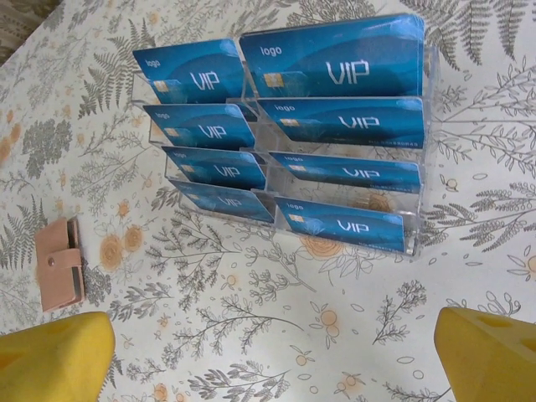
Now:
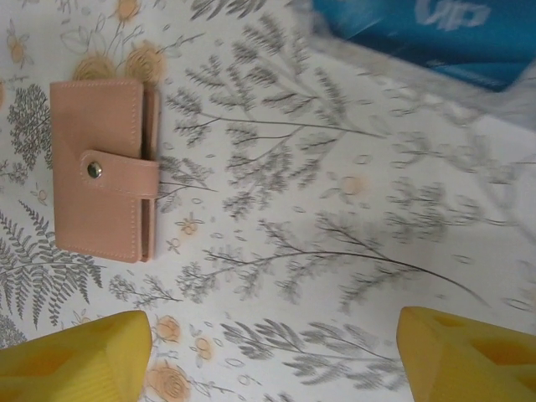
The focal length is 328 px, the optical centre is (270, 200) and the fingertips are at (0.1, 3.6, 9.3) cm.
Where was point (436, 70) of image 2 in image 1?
[248, 218]
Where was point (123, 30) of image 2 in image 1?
[122, 221]
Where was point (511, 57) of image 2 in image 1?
[261, 212]
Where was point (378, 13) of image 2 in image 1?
[213, 202]
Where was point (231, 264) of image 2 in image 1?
[187, 339]
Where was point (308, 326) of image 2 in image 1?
[229, 367]
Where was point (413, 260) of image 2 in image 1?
[266, 313]
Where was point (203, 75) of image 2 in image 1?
[160, 237]
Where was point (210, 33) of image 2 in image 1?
[160, 215]
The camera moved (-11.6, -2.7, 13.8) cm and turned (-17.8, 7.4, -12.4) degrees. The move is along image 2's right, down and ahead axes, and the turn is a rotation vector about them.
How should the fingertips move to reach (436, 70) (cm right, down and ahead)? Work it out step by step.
Same point in image 1: (248, 218)
Lens distortion: small
Without the rotation = (248, 218) rotated by (17.8, -7.4, 12.4) degrees = (211, 104)
Shift in x = 211 - 436 = -225 px
Pixels from centre = 211 - 270 = -59 px
Depth = (focal length * move right - pixels from centre * move ahead) / shift = (328 * (-11.6) - (-59) * 13.8) / (-225) = (-3804.8 - (-814.2)) / (-225) = -2990.6 / (-225) = 13.3 cm
Right of the camera = (x - centre x) * depth / focal length = (436 - 270) * 13.3 / 328 = 6.7 cm
Down from the camera = (y - centre y) * depth / focal length = (70 - 200) * 13.3 / 328 = -5.3 cm
Offset = (right, down, depth) - fingertips = (6.7, -5.3, 13.3) - (0.1, 3.6, 9.3) = (6.6, -8.9, 4.0) cm
Between the fingers? no
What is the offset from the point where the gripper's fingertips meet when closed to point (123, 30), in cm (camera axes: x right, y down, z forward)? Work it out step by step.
Same point in image 1: (122, 221)
Lens distortion: small
Without the rotation = (122, 221) rotated by (17.8, -7.4, 12.4) degrees = (70, 74)
Shift in x = 70 - 123 = -53 px
Pixels from centre = 70 - 270 = -200 px
Depth = (focal length * move right - pixels from centre * move ahead) / shift = (328 * (-11.6) - (-200) * 13.8) / (-53) = (-3804.8 - (-2760)) / (-53) = -1044.8 / (-53) = 19.7 cm
Right of the camera ~ -8.9 cm
Down from the camera ~ -10.4 cm
Offset = (right, down, depth) - fingertips = (-8.9, -10.4, 19.7) - (0.1, 3.6, 9.3) = (-9.0, -14.0, 10.4) cm
Between the fingers? no
